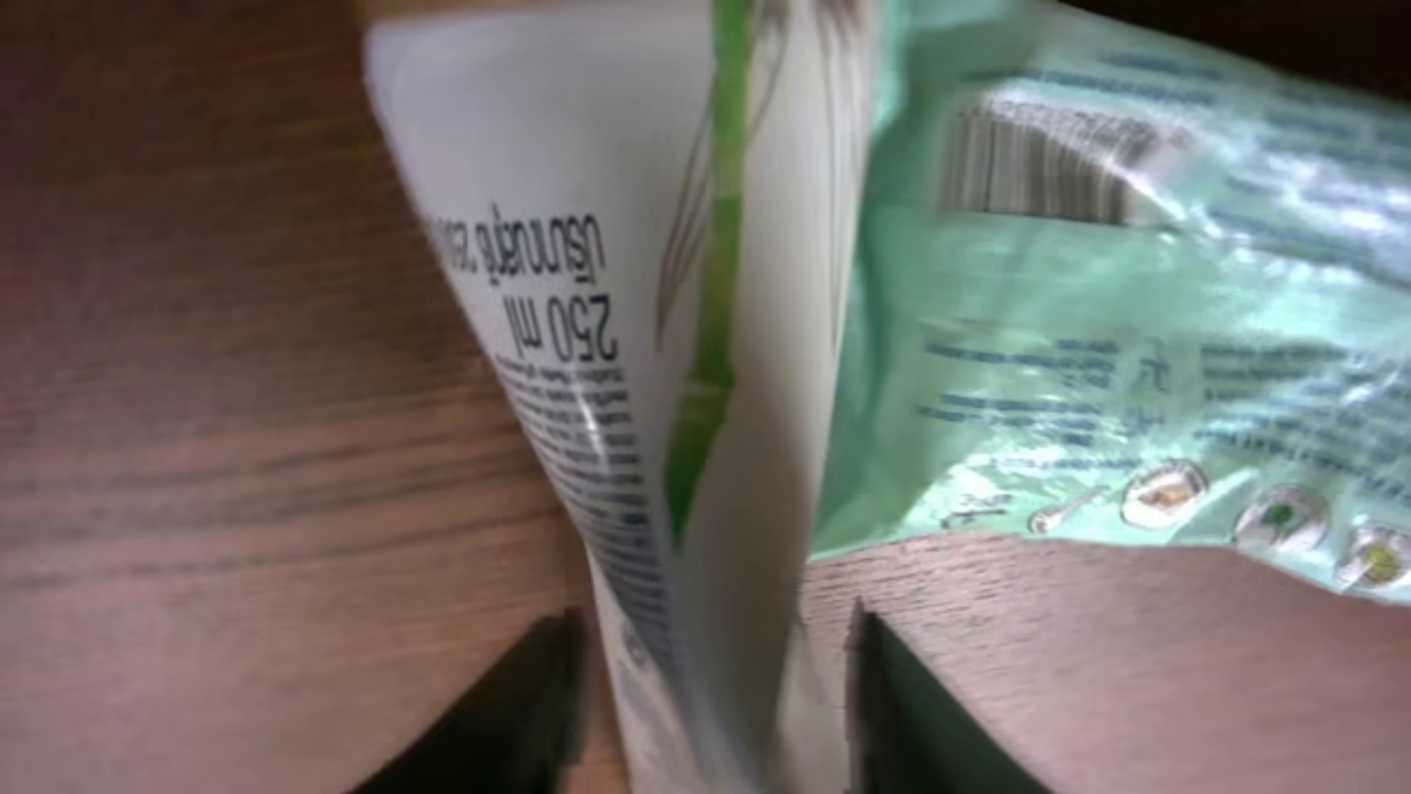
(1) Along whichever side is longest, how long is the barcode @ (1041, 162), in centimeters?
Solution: around 2.3 centimeters
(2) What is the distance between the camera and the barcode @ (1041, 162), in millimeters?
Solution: around 81 millimeters
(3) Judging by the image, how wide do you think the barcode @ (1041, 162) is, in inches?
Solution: around 0.5 inches
